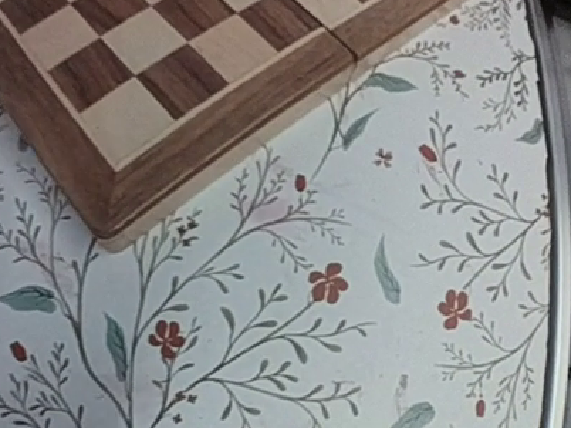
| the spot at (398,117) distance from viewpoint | 0.25 metres |
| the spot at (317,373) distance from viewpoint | 0.20 metres |
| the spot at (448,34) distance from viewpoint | 0.27 metres |
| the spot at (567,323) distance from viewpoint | 0.22 metres |
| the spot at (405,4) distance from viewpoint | 0.24 metres |
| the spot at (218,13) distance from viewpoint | 0.22 metres |
